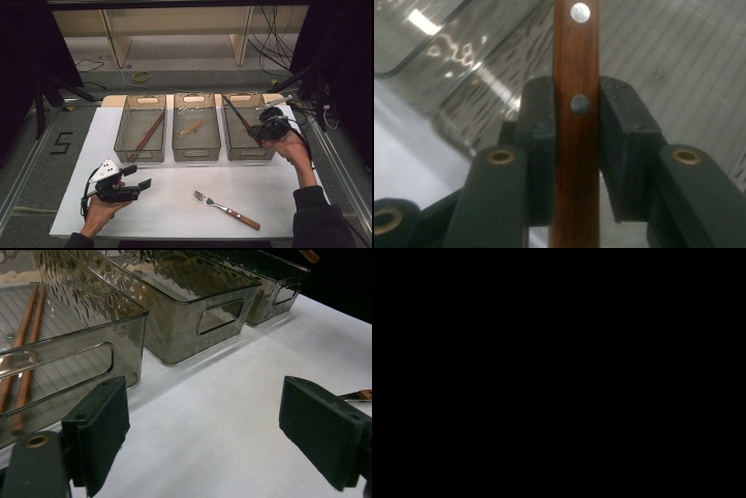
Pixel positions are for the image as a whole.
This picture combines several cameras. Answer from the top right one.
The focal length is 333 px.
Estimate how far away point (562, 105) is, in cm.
9.0
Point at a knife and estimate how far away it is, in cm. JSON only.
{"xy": [575, 41], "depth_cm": 8.6}
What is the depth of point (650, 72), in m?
0.246
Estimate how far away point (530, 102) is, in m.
0.084
